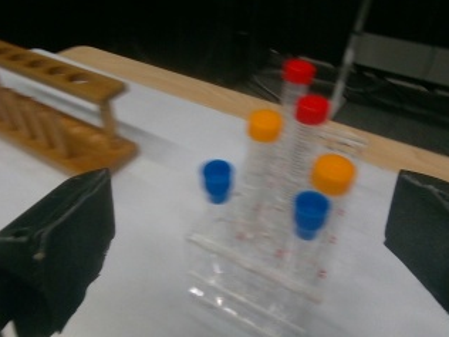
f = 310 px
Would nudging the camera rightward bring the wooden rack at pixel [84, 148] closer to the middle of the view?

no

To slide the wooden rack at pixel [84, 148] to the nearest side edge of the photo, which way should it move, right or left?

left

